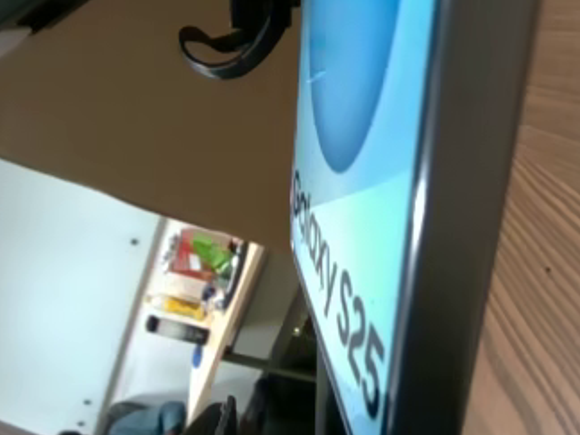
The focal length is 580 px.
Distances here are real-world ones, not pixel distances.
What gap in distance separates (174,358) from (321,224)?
236.4 cm

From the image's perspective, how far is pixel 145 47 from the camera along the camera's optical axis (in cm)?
70.7

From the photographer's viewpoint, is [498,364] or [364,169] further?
[498,364]

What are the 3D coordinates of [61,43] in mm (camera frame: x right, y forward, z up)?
(-274, 711, 209)

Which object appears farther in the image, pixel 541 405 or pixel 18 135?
pixel 18 135

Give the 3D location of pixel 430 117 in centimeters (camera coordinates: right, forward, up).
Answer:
(1.0, 4.2, 0.7)

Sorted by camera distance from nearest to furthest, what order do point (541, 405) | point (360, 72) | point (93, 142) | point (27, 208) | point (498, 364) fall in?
point (360, 72)
point (541, 405)
point (498, 364)
point (93, 142)
point (27, 208)

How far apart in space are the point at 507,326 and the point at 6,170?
215.8 centimetres

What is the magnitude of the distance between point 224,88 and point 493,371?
1.606 feet

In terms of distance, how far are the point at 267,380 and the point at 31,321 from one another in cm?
94.1

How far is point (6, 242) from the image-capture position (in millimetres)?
2214

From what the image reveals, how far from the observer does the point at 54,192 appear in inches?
85.83

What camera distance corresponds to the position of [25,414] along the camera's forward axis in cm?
237.7

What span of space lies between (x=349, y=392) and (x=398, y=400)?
1.3 cm

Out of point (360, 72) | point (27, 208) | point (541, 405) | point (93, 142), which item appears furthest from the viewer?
point (27, 208)

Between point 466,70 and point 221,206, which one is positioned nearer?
point 466,70

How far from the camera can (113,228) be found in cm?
221.6

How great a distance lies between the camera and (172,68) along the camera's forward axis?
28.12 inches

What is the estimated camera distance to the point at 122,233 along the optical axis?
2222mm

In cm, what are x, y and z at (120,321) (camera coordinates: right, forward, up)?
(-65.5, 230.0, -40.5)

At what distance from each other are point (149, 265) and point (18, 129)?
5.023ft

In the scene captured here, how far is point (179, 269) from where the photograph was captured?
2.207m

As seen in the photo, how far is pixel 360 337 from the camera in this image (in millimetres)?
60
